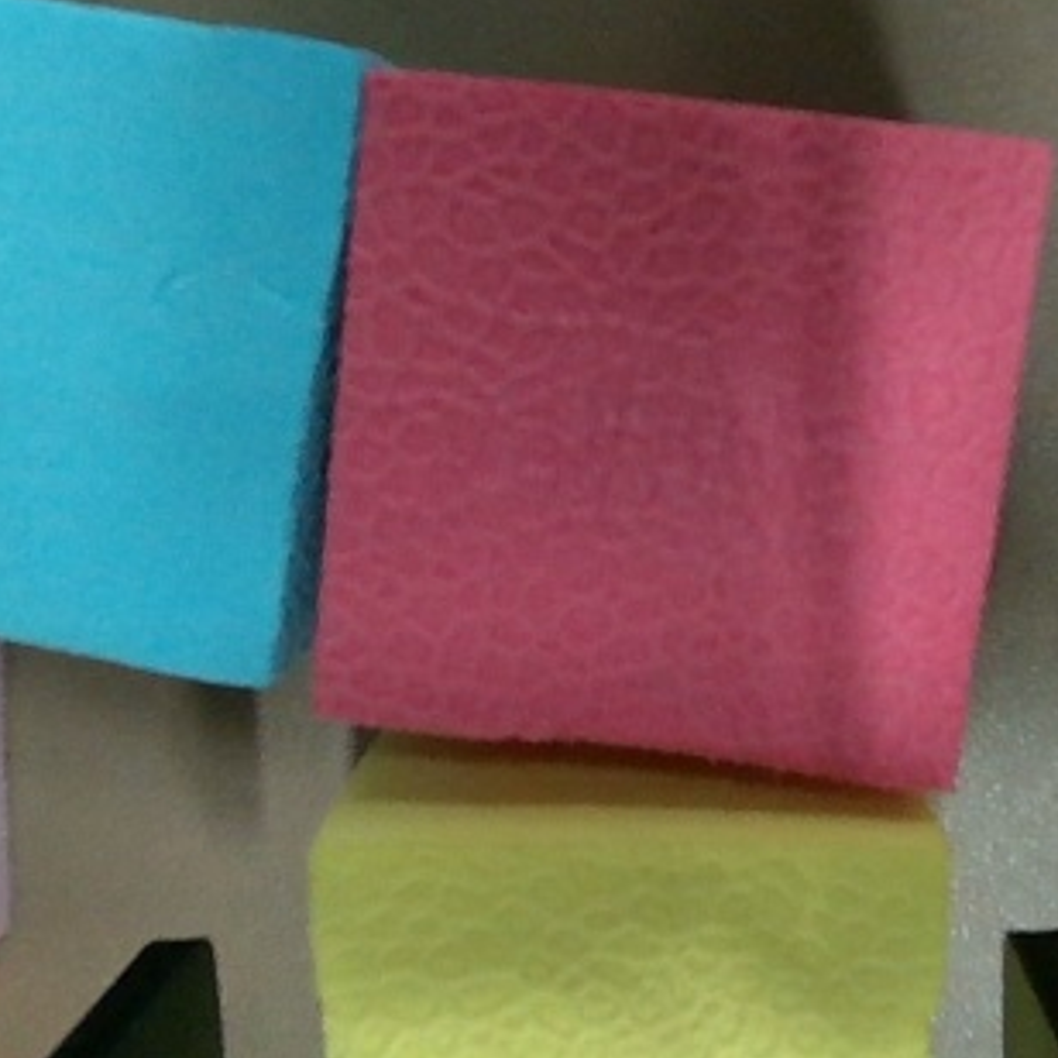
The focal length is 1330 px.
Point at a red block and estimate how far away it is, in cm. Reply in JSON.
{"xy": [678, 451], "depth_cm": 11.8}
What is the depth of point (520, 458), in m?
0.12
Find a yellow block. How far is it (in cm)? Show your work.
Pixel: (626, 1035)
Edges: (324, 1018), (932, 1018)
Size in the image = 932 - 324 = 608 px
True size: about 5.6 cm
Depth = focal length * true size / size in the image = 1330 * 5.6 / 608 = 12.2 cm
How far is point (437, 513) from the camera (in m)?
0.12
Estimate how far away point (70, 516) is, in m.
0.12
